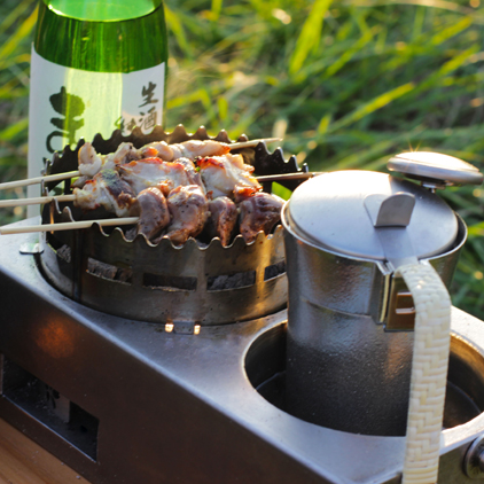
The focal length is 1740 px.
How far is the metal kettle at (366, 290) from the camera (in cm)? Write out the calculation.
Endpoints: (418, 151), (339, 430)
True span ≈ 12.1 cm
Span in the image = √((418 − 339)² + (430 − 151)²) = 290 px
Distance = focal length × true span ÷ span in the image = 1740 × 12.1 ÷ 290 = 72.6 cm
